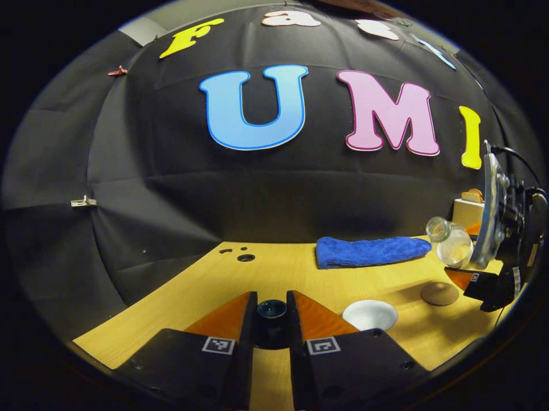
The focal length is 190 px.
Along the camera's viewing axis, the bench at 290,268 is 18 inches out.
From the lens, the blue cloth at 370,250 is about 18 inches away.
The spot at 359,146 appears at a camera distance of 17 inches.
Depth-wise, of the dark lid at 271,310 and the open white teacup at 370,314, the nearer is the dark lid.
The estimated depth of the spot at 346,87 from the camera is 15 inches.
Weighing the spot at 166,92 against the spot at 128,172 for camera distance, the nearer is the spot at 166,92.
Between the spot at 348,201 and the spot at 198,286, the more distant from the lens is the spot at 348,201.
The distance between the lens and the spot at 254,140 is 18 inches.
